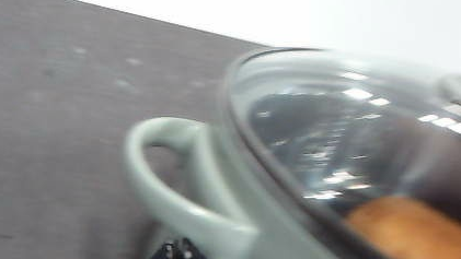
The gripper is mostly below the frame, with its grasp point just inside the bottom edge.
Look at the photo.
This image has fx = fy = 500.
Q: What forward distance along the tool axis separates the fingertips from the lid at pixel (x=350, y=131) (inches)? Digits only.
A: 6.9
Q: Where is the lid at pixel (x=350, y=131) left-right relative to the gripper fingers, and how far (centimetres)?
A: right 10.6
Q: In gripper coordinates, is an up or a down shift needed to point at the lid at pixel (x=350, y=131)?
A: down
